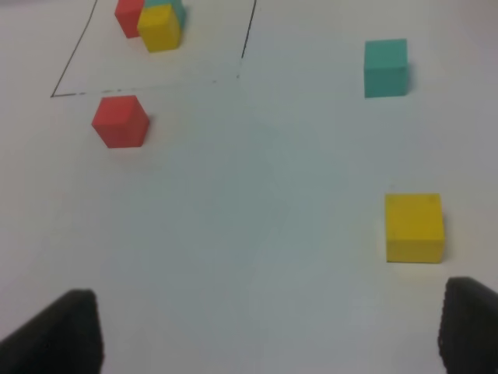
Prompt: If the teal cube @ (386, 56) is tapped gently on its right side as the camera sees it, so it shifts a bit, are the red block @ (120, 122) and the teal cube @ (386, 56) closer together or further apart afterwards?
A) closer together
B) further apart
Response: A

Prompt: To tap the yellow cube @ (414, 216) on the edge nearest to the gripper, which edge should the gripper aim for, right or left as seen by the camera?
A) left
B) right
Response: A

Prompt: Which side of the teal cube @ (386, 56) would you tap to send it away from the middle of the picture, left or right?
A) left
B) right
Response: A

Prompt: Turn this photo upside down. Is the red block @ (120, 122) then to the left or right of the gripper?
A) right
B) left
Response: A

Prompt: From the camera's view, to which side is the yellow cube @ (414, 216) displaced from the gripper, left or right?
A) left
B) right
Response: B

